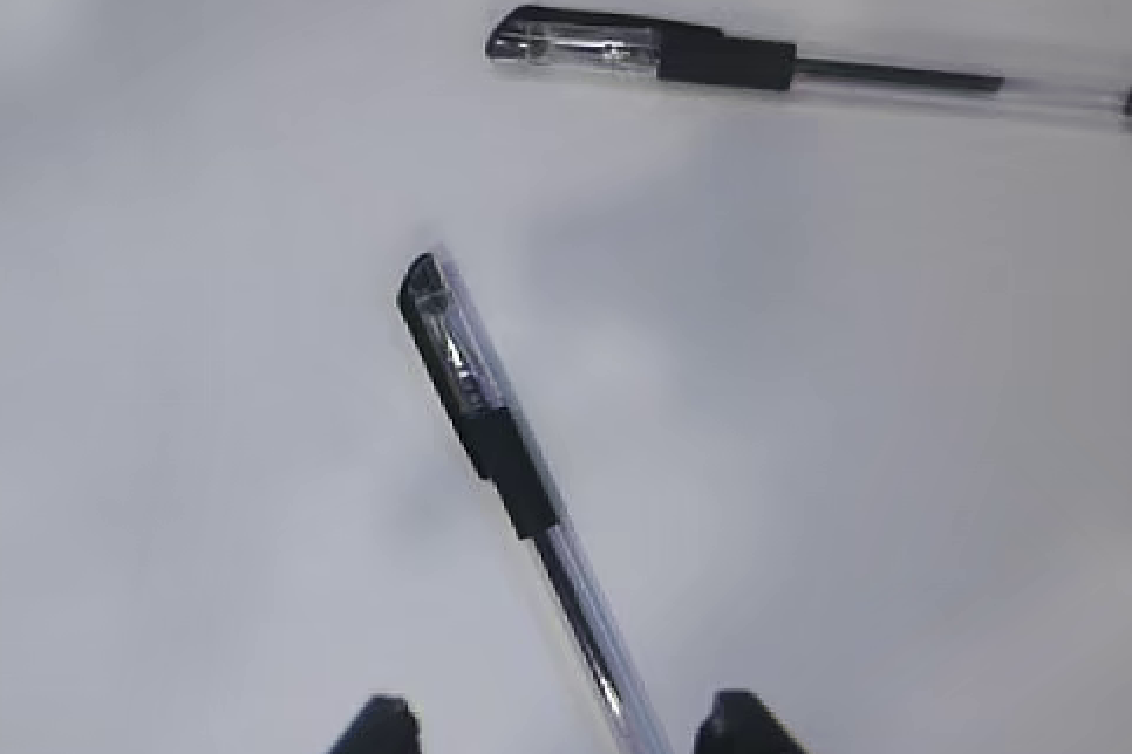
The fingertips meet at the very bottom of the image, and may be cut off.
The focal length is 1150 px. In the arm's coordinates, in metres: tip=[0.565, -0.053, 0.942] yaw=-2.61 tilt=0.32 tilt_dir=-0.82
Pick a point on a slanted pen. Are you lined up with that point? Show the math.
Slanted pen: at (537, 521)
Spot straight below the gripper: (582, 526)
Error right in the image ≈ -0.010 m
Error up in the image ≈ 0.002 m
Image right, in the arm's axes = (cos(yaw), sin(yaw)) = (cos(-2.61), sin(-2.61)) = (-0.862, -0.507)
Image up, in the arm's axes = (-sin(yaw), cos(yaw)) = (0.507, -0.862)
Move = error right × image right + error up × image up = -0.010 × (-0.862, -0.507) + 0.002 × (0.507, -0.862) = (0.010, 0.003) m
New position = tip + move = (0.565, -0.053) + (0.010, 0.003) = (0.575, -0.050) m
Length of the move = √(0.010² + 0.003²) = 0.010 m
Lined up (within 0.02 m)? 0.010 < 0.02, so yes
